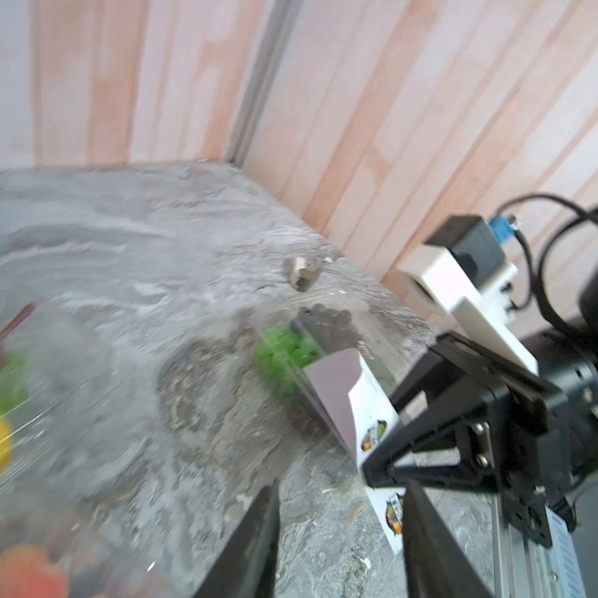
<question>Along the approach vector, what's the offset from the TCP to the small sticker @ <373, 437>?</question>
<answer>around 8.1 centimetres</answer>
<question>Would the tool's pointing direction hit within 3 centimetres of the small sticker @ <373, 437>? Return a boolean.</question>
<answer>false</answer>
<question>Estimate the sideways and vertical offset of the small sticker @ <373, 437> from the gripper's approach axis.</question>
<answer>right: 1.9 centimetres, down: 6.6 centimetres</answer>
